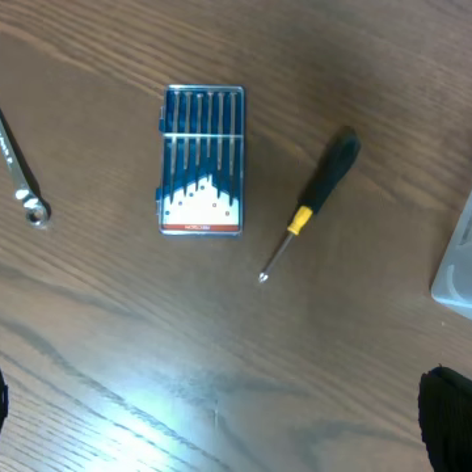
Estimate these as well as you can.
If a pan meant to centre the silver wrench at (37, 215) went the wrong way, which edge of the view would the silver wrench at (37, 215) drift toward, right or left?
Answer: left
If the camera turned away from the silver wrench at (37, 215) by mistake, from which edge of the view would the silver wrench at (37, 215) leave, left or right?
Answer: left
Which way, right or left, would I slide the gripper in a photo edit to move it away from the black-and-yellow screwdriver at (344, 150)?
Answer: left
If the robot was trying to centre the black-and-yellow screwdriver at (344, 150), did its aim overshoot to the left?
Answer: yes
